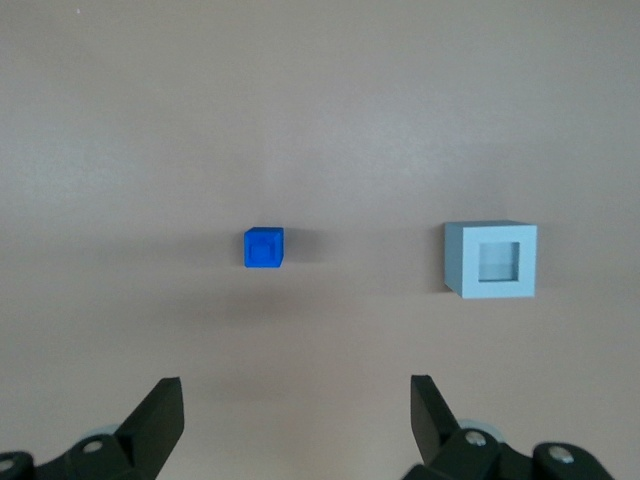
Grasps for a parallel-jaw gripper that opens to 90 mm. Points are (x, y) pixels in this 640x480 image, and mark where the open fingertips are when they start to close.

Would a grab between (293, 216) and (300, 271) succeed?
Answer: No

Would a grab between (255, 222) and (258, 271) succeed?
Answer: Yes

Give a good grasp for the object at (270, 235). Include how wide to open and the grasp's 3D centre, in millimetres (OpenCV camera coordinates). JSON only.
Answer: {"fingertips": [[240, 246], [290, 247]], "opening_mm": 68, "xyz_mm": [-79, 9, 513]}

